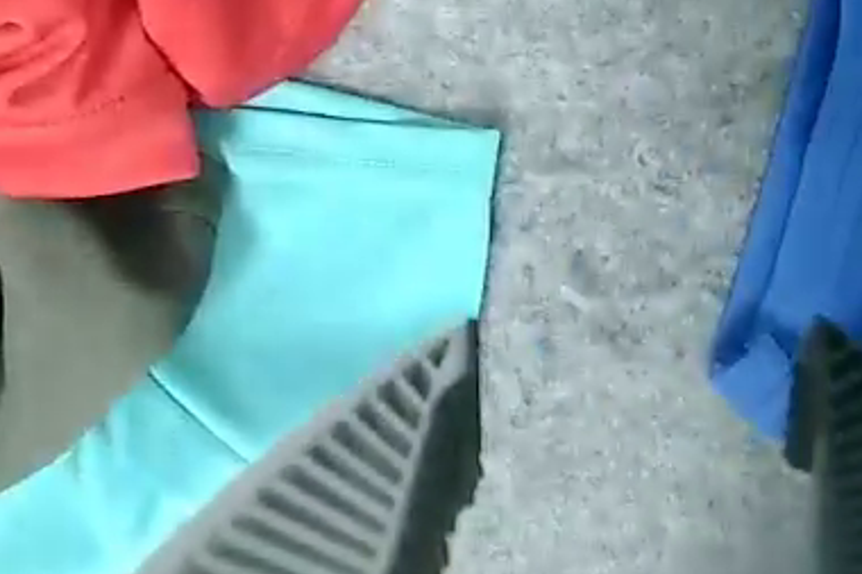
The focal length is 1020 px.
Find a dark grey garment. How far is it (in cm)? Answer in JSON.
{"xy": [10, 318], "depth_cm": 22.7}
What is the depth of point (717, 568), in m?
0.257
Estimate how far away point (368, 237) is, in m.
0.256
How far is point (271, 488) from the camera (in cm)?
9.4
